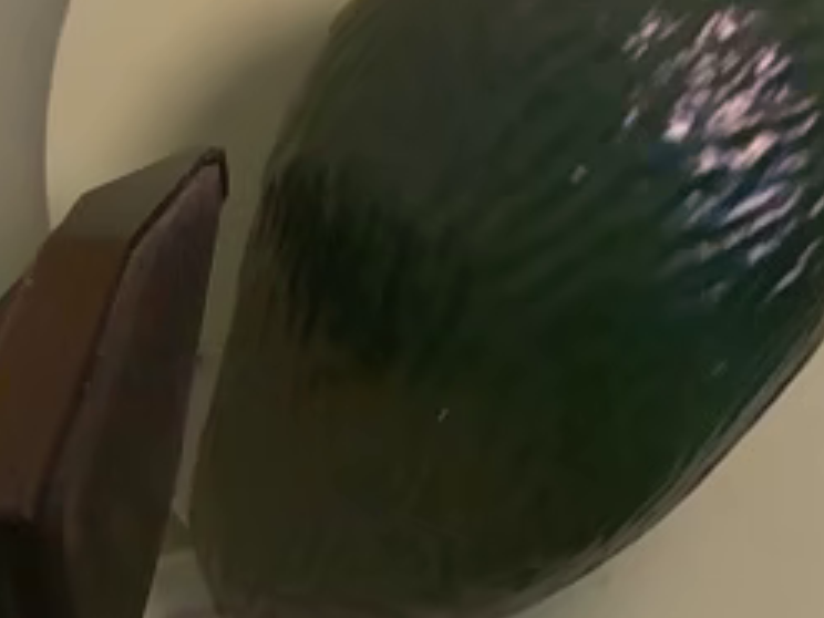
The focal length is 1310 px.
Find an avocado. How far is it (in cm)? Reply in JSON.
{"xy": [573, 194], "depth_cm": 11.2}
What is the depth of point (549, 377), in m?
0.114
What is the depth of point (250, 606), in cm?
13.8
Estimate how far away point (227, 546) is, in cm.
13.7
